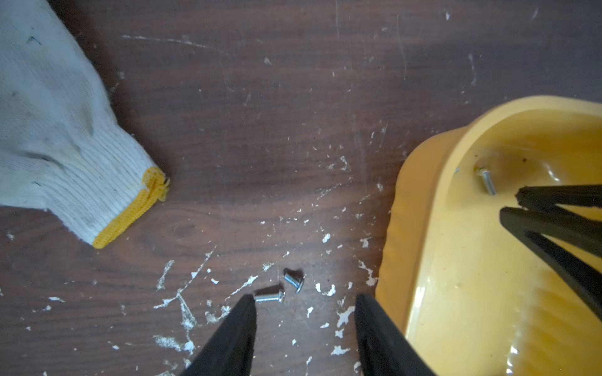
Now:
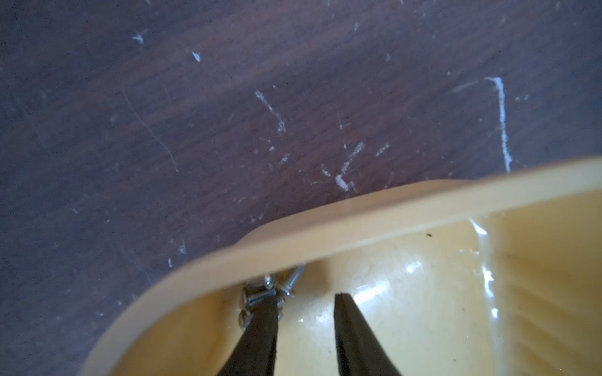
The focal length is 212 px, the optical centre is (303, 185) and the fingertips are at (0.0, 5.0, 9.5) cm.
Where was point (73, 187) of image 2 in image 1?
[339, 59]
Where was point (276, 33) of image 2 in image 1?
[495, 25]
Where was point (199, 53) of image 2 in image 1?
[449, 15]
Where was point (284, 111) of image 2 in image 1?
[479, 73]
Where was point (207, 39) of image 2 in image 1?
[457, 9]
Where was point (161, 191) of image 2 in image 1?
[389, 87]
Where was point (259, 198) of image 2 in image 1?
[442, 119]
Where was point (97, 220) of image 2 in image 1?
[343, 86]
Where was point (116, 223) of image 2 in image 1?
[353, 94]
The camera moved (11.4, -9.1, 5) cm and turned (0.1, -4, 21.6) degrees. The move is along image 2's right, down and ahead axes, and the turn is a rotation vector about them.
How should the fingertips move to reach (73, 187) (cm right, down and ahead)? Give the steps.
Match in image 1: (339, 59)
Lens distortion: small
With the camera's turn undone = (339, 59) rotated by (-0.1, 4, -21.6) degrees = (305, 52)
Shift in x = 305 - 73 = 232 px
Pixels from centre = 305 - 303 = 2 px
Depth = (focal length * move right - pixels from centre * move ahead) / shift = (212 * 11.4 - 2 * 5) / 232 = (2416.8 - 10) / 232 = 2406.8 / 232 = 10.4 cm
Right of the camera = (x - centre x) * depth / focal length = (73 - 303) * 10.4 / 212 = -11.3 cm
Down from the camera = (y - centre y) * depth / focal length = (187 - 185) * 10.4 / 212 = 0.1 cm
Offset = (right, down, depth) - fingertips = (-11.3, 0.1, 10.4) - (0.0, 5.0, 9.5) = (-11.3, -4.9, 0.9) cm
Would the fingertips close on that exact spot? no
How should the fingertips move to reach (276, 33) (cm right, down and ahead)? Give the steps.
Match in image 1: (495, 25)
Lens distortion: small
With the camera's turn undone = (495, 25) rotated by (-0.1, 4, -21.6) degrees = (444, -49)
Shift in x = 444 - 276 = 168 px
Pixels from centre = 444 - 303 = 141 px
Depth = (focal length * move right - pixels from centre * move ahead) / shift = (212 * 11.4 - 141 * 5) / 168 = (2416.8 - 705) / 168 = 1711.8 / 168 = 10.2 cm
Right of the camera ~ -1.3 cm
Down from the camera ~ -6.9 cm
Offset = (right, down, depth) - fingertips = (-1.3, -6.9, 10.2) - (0.0, 5.0, 9.5) = (-1.3, -11.9, 0.7) cm
Would the fingertips close on that exact spot? no
